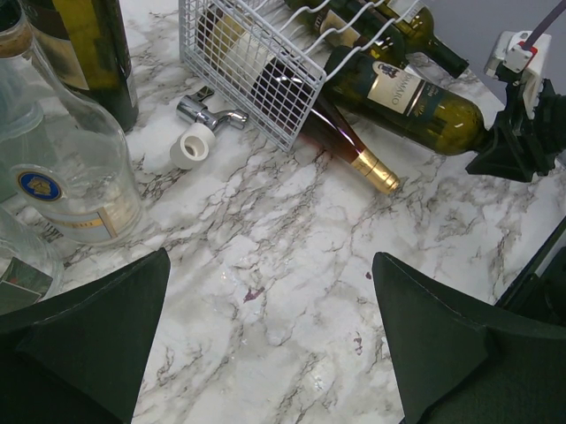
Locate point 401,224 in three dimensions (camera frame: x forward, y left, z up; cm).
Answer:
(47.5, -15.9, -1.2)

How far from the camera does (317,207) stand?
451 mm

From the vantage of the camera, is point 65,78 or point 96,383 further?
point 65,78

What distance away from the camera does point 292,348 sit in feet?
1.24

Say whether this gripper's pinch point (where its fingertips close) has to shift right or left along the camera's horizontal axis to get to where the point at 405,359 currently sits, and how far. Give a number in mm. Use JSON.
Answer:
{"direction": "right", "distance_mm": 45}

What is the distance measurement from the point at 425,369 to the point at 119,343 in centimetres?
9.1

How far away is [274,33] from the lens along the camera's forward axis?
34.1cm

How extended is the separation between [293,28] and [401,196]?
324 millimetres

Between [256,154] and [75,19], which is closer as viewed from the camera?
[75,19]

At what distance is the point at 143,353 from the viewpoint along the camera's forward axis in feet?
0.41

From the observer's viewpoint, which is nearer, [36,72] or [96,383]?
[96,383]

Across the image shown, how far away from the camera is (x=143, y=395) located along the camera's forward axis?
326 mm

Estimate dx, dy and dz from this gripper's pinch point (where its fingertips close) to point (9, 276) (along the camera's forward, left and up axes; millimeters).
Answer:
(94, 189, -24)

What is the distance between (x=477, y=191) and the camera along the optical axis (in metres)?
0.54

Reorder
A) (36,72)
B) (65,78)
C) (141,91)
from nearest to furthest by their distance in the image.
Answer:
(36,72)
(65,78)
(141,91)

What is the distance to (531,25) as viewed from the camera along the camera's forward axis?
0.58 meters

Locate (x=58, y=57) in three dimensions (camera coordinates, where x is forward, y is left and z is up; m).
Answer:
(0.299, 0.198, 0.138)

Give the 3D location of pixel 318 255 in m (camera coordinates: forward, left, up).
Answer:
(0.426, -0.040, -0.048)

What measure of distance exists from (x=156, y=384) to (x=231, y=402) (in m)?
0.07

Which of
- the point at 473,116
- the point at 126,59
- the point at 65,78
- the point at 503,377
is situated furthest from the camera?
the point at 473,116

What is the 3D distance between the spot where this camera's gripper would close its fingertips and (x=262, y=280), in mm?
255

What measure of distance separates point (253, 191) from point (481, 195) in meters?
0.36

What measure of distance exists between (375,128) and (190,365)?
0.41 meters

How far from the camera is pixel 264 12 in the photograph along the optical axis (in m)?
0.56

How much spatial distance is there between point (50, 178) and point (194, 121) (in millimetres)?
226

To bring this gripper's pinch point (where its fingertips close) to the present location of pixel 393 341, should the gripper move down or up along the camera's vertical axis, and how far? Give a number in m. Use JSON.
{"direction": "down", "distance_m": 0.026}

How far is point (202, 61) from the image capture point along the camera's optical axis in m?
0.45
